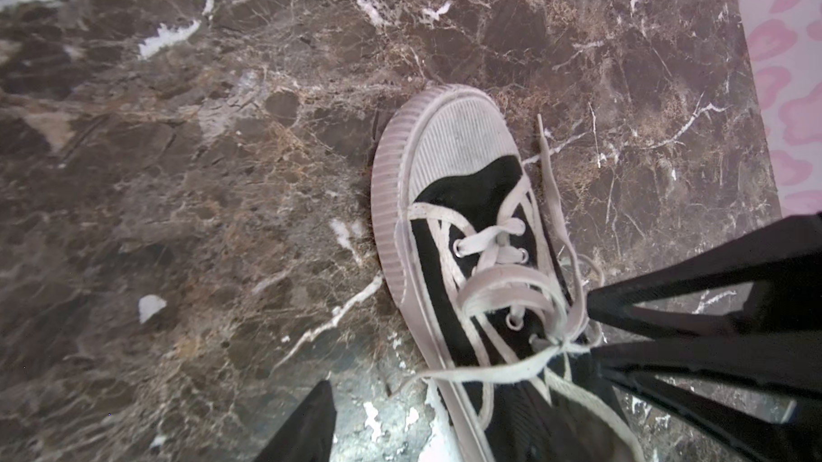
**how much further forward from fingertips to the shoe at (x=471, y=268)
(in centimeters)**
6.6

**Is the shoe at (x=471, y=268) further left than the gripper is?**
No

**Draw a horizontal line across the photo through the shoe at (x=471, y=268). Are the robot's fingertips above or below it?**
Below

